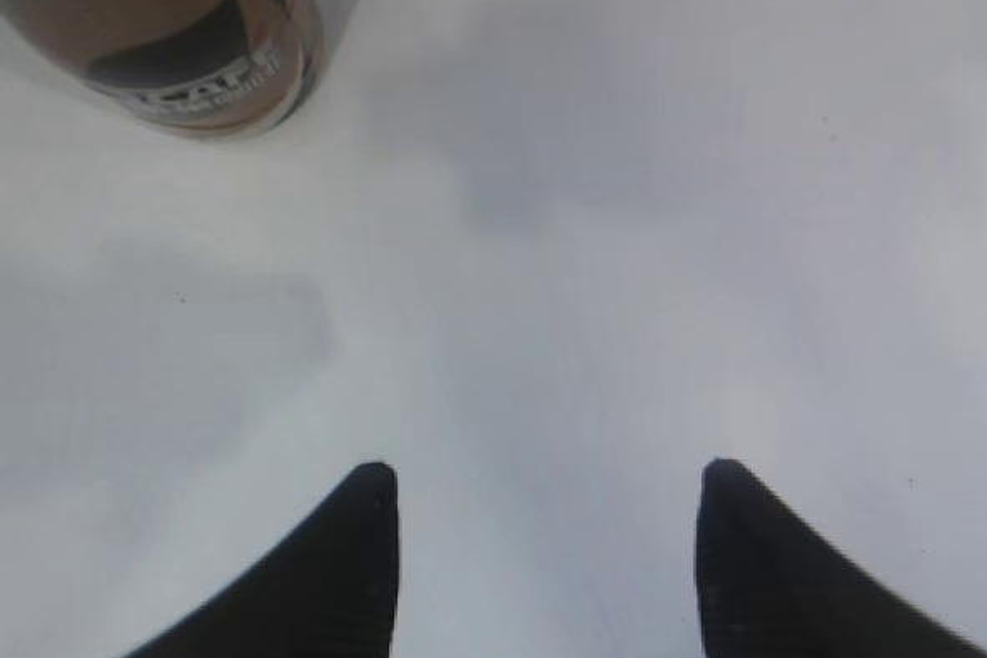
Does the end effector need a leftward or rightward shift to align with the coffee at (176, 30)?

The answer is left.

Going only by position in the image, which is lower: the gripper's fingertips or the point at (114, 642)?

In the image, the point at (114, 642) appears lower than the gripper's fingertips.

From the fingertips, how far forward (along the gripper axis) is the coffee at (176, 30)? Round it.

Around 0.05 m forward.

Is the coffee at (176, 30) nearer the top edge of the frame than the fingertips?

Yes.

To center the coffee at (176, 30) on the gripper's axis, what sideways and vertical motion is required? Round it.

The gripper should go 0.07 m left and 0.07 m up.

